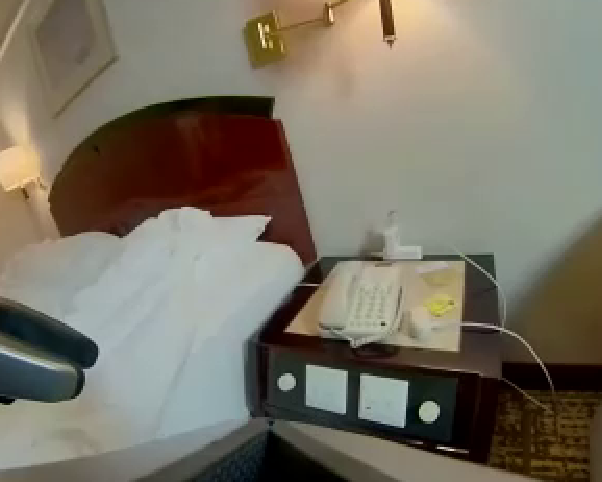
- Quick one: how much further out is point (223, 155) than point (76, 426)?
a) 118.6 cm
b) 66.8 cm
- b) 66.8 cm
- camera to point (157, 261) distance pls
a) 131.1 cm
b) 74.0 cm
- b) 74.0 cm
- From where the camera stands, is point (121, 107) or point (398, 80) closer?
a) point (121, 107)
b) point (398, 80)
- b) point (398, 80)
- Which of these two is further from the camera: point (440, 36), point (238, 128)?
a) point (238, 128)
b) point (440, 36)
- a) point (238, 128)
